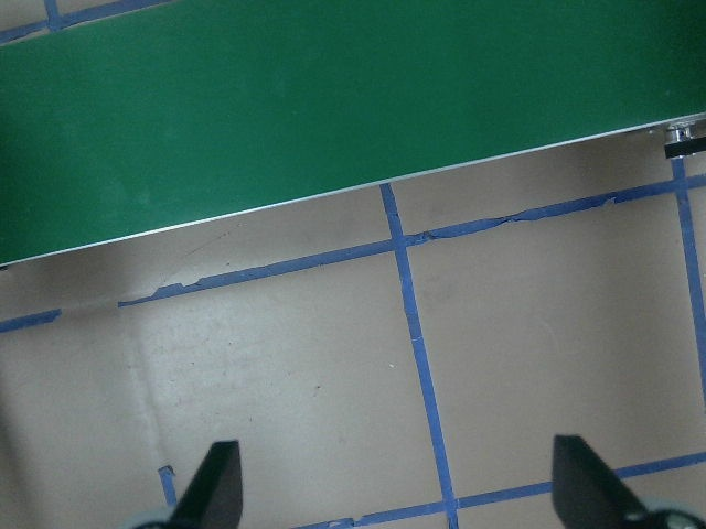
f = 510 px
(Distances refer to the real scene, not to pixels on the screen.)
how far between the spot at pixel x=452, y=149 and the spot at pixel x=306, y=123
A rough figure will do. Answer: 10 centimeters
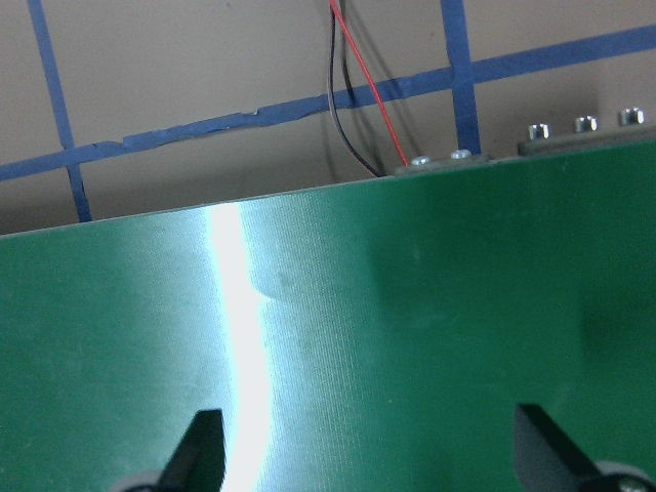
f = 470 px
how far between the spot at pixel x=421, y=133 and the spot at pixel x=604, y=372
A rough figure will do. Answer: 13 centimeters
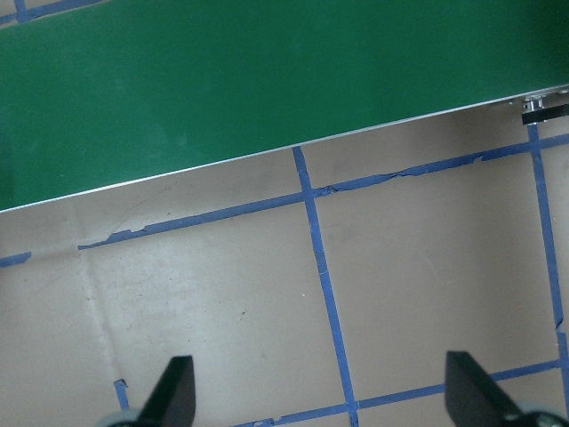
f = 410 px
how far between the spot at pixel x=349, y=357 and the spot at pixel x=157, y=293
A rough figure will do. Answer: 22 centimeters
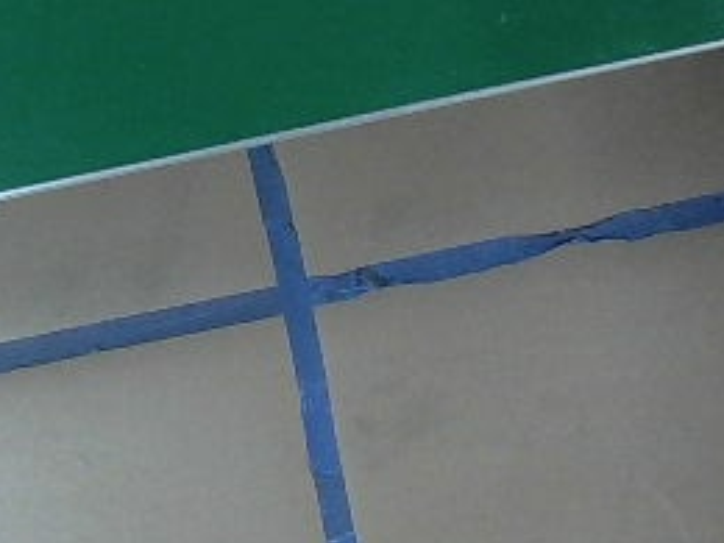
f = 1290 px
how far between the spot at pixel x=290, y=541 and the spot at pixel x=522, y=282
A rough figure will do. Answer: 12 centimeters
